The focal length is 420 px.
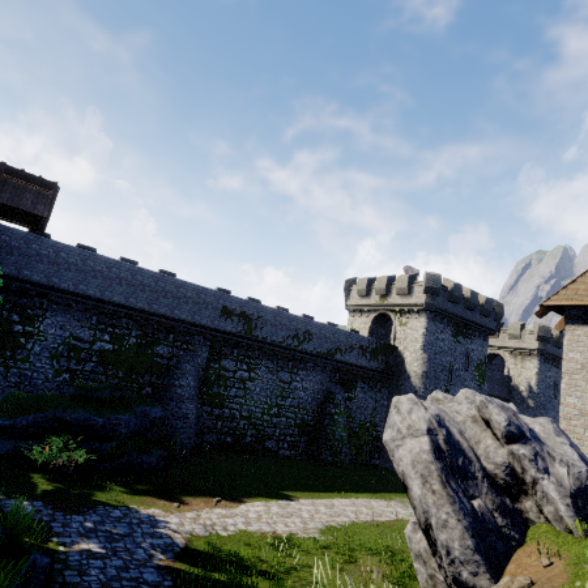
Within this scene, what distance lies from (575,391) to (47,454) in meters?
19.0

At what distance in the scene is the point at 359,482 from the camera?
2786 centimetres

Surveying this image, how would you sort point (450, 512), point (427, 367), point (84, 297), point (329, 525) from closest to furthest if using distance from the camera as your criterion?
1. point (450, 512)
2. point (329, 525)
3. point (84, 297)
4. point (427, 367)

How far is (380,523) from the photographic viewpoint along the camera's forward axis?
20.2m

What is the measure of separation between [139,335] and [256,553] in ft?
52.3

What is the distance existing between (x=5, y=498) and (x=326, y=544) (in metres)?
11.0

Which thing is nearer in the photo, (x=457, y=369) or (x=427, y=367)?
(x=427, y=367)

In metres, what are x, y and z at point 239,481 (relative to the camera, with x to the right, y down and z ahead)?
(-2.92, 9.66, 22.13)

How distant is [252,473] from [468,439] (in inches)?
611

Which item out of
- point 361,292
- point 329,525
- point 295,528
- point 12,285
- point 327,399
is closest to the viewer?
point 295,528

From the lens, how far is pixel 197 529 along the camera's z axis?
1475 cm

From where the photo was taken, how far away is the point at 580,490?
1047cm

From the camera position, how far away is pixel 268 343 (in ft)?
102

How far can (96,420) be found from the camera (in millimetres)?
18933

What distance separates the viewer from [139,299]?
25.4 meters

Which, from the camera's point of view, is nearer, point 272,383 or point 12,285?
point 12,285

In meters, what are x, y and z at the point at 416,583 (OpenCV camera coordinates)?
(3.50, 8.47, 13.22)

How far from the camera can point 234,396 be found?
29.9 m

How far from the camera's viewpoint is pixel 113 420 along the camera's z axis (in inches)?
766

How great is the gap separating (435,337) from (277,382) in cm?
1551

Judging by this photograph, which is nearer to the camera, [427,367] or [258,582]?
[258,582]

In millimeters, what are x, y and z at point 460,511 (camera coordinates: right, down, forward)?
(3879, 5131, 10663)

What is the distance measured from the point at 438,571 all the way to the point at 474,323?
33.1 meters
